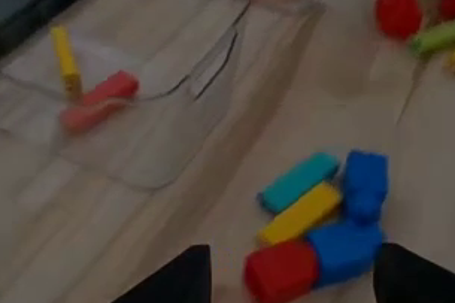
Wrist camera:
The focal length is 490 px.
Q: between the small green plastic brick at pixel (x=448, y=33) and the long yellow block at pixel (x=318, y=203) which is further from camera
A. the long yellow block
B. the small green plastic brick
A: B. the small green plastic brick
Q: Tell me how wide the red block at pixel (x=282, y=264) is.
A. 2 cm
B. 5 cm
C. 3 cm
A: B. 5 cm
Q: How far is the red block at pixel (x=282, y=264) from where the picture was taken?
A. 18 cm
B. 10 cm
C. 33 cm
A: C. 33 cm
